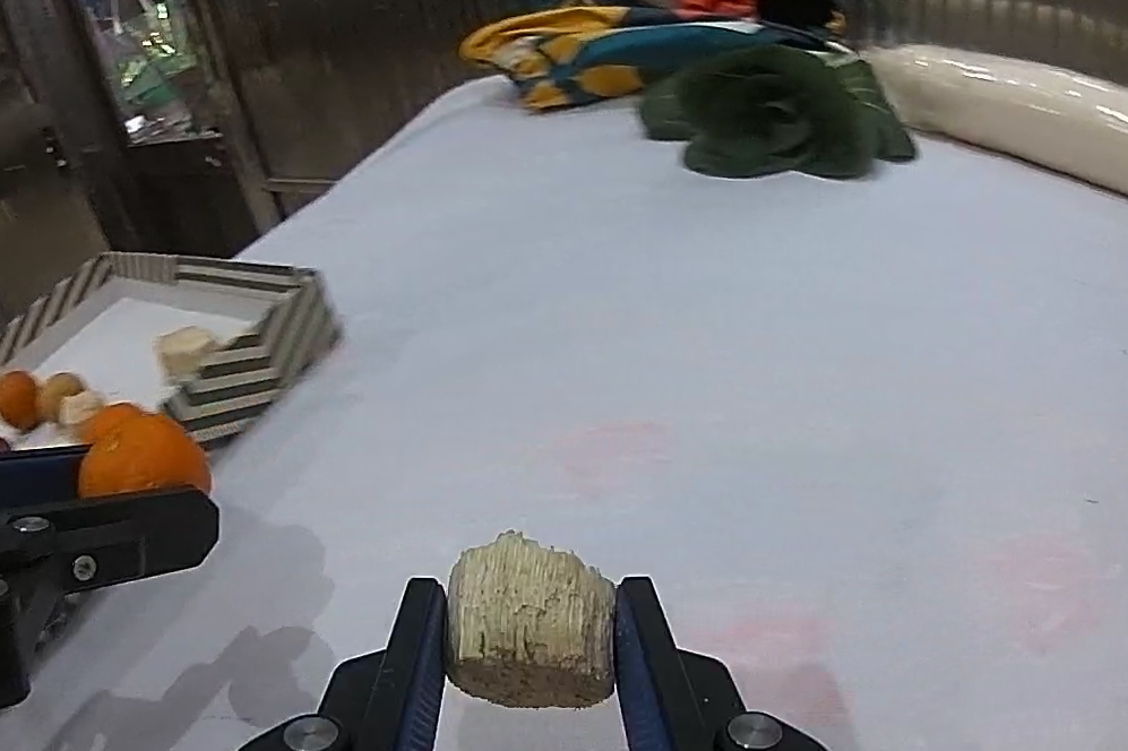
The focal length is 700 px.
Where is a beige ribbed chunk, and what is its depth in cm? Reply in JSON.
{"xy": [525, 610], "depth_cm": 10.8}
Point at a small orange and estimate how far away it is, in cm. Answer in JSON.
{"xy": [148, 451], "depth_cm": 14.3}
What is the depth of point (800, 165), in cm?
36.5
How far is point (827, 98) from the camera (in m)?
0.343
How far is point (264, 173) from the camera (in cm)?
119.1
